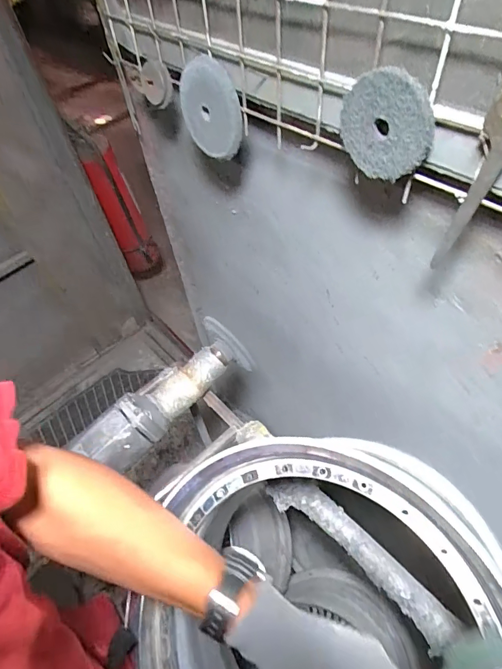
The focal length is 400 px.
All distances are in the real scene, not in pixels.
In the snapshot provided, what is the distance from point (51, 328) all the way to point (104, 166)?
594 millimetres

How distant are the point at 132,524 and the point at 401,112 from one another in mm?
409

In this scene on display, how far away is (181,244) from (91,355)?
0.883 m

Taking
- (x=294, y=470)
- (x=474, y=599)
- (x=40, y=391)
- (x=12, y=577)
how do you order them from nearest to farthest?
(x=12, y=577) → (x=474, y=599) → (x=294, y=470) → (x=40, y=391)

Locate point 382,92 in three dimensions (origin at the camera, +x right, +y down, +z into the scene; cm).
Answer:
(10.9, -20.0, 33.2)

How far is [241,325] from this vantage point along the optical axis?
0.937m

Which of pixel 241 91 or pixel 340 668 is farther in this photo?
pixel 241 91

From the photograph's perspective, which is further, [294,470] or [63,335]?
[63,335]

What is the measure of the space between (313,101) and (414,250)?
199 millimetres

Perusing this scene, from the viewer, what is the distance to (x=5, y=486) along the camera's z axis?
27.2 cm

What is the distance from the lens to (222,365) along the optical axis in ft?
2.383

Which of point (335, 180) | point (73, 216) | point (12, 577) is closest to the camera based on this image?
point (12, 577)

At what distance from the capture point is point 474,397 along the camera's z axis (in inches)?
21.59

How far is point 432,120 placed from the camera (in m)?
0.321

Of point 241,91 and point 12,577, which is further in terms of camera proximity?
point 241,91

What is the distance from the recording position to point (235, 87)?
0.474 metres

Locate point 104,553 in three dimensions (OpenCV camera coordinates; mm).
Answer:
(-120, 179, 329)

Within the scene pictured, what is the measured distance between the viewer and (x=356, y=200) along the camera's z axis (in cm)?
50.6

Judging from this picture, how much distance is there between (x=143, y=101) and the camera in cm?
66.7

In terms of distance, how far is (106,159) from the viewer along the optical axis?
135.0cm

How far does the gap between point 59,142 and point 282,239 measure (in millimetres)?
855

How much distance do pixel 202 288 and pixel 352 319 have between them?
0.456 meters

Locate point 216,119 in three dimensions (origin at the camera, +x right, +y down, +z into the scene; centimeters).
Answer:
(-4.6, -28.1, 52.5)
